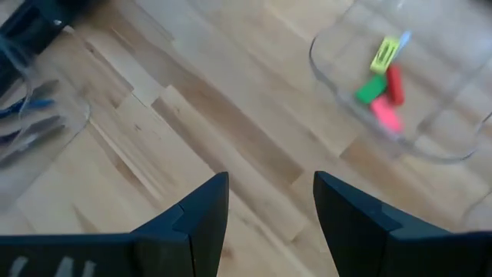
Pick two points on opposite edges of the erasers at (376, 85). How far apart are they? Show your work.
True size: about 4.4 cm
Edges: (359, 100), (386, 77)
Size in pixels = sqrt((386 - 359)^2 + (100 - 77)^2) = 35 px
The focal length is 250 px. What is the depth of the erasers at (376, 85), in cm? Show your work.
Depth = focal length * true size / size in pixels = 250 * 4.4 / 35 = 31.4 cm
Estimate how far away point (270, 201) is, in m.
0.334
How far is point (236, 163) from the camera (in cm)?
34.8
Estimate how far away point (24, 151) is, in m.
0.401
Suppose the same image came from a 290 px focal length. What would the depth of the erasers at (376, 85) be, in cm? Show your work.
Depth = focal length * true size / size in pixels = 290 * 4.4 / 35 = 36.5 cm
